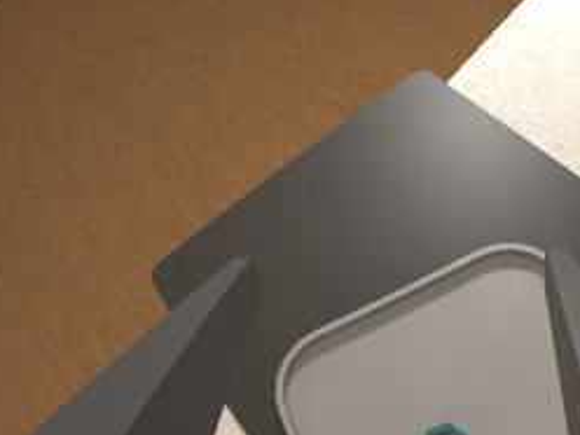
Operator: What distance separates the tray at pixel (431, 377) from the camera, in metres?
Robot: about 0.356 metres
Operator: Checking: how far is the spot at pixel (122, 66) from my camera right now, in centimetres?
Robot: about 241.8 centimetres
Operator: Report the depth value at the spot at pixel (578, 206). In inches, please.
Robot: about 15.0 inches
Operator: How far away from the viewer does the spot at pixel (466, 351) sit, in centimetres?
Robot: about 35.6 centimetres
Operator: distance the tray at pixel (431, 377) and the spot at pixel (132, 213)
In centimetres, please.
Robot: about 166.4 centimetres
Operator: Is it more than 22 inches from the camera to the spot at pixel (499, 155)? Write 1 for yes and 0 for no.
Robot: 0
